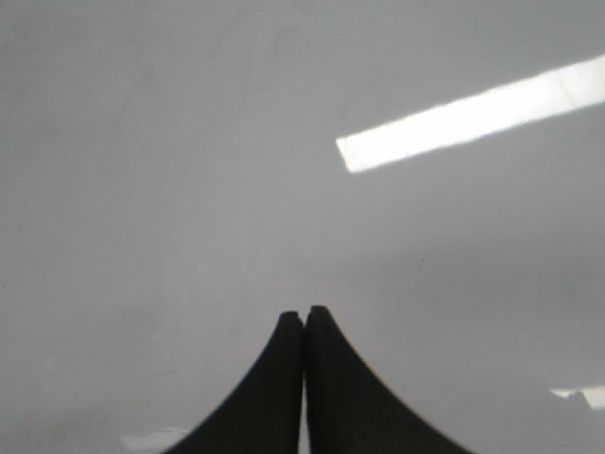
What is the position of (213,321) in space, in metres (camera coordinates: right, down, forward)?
(-0.053, 0.060, 0.266)

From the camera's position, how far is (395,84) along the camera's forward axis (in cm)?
25.6

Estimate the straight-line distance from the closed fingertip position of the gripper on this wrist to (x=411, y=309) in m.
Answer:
0.12

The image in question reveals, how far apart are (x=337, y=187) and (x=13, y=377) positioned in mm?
255

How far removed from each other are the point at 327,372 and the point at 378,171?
0.18 metres

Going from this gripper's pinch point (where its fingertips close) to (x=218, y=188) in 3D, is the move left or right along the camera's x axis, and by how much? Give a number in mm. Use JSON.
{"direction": "left", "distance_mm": 55}

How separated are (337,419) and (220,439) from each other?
0.056ft

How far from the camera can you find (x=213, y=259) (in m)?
0.28

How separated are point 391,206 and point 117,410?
20.0 centimetres

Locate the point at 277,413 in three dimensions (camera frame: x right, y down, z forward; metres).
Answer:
(-0.004, 0.030, 0.071)

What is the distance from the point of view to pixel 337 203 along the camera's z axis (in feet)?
0.83

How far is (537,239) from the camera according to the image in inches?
8.29

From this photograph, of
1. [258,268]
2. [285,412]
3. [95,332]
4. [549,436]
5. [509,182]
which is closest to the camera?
[285,412]

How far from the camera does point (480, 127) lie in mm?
233

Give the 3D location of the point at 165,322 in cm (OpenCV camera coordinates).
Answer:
(-8.4, 6.3, 27.8)

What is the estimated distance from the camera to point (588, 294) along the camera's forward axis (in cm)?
19.8

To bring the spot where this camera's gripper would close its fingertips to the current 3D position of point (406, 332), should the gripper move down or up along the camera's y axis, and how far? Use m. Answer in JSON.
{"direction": "down", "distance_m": 0.024}

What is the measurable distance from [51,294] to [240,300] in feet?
0.48

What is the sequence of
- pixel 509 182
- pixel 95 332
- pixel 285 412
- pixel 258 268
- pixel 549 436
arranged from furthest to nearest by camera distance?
pixel 95 332, pixel 258 268, pixel 509 182, pixel 549 436, pixel 285 412

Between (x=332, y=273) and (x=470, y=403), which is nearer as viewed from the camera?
(x=470, y=403)

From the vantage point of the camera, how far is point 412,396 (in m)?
0.21

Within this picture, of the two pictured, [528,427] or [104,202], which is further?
[104,202]

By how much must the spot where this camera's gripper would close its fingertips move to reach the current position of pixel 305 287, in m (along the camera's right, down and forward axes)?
(-0.001, 0.006, 0.132)

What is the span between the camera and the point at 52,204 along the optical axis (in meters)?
0.34

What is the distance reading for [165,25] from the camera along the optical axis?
13.18 inches

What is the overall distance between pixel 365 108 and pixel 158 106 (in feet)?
0.49

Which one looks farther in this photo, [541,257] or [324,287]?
[324,287]
